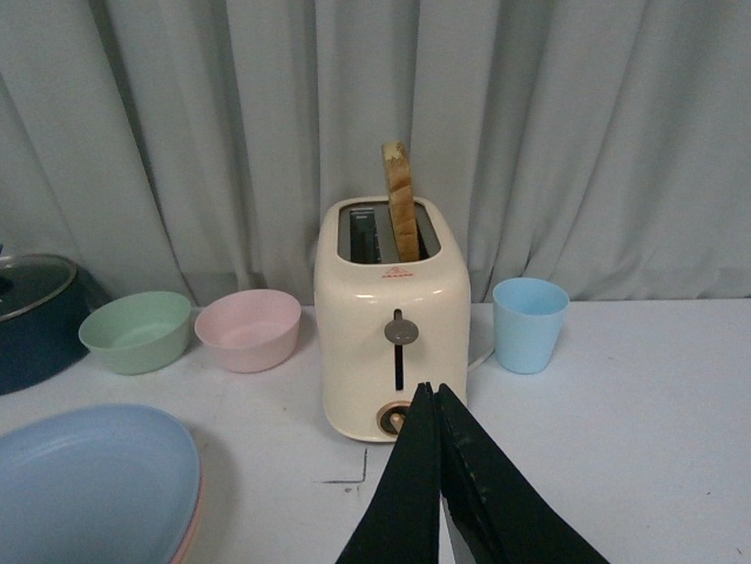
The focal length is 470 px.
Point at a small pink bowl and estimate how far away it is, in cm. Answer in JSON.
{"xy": [249, 328], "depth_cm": 55.9}
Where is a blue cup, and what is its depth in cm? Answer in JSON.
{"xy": [518, 331], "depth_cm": 45.2}
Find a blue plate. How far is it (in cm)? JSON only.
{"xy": [100, 481], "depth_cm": 37.5}
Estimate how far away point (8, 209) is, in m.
0.53
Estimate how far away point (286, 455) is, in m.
0.40
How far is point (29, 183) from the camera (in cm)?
50.8
